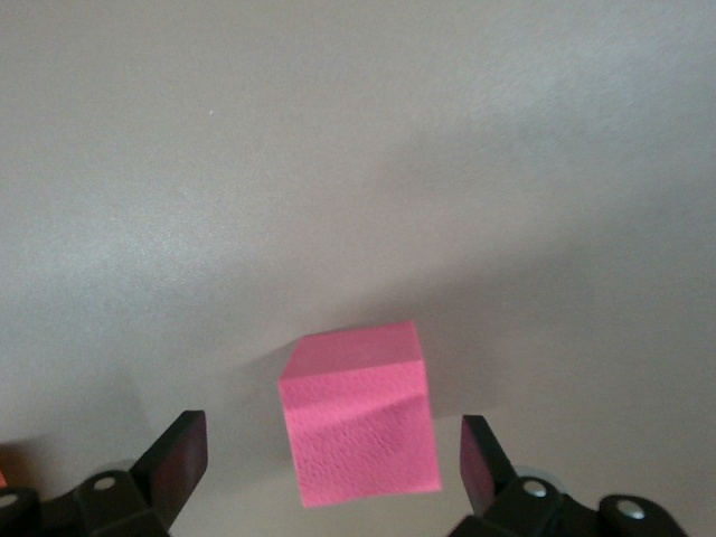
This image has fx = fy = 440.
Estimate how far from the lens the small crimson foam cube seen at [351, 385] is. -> About 17.3 cm.
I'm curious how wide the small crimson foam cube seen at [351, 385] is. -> About 5.8 cm.
